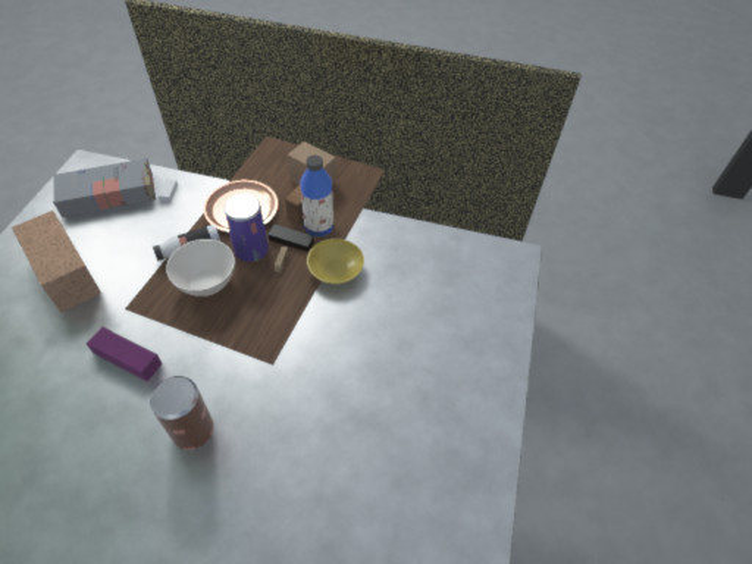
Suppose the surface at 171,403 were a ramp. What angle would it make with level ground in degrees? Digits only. 0
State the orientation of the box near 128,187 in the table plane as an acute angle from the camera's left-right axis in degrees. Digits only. 18
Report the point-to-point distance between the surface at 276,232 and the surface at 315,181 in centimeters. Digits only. 14.7
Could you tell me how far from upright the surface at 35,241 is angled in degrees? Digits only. 90
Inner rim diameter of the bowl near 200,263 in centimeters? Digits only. 11.6
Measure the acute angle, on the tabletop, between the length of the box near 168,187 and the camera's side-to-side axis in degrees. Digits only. 85
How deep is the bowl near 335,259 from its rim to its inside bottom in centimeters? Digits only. 2.5
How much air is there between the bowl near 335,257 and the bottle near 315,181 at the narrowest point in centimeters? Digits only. 3.6
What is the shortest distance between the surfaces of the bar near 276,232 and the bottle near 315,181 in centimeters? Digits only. 1.5
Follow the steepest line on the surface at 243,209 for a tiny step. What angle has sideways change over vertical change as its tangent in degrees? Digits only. 89
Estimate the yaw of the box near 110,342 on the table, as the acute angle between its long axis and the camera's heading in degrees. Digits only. 66
